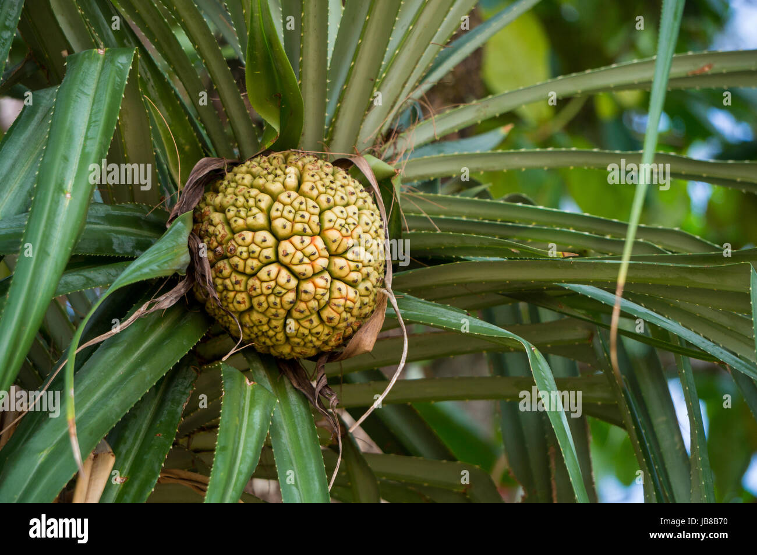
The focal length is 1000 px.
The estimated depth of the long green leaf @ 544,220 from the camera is one thousand four millimetres.
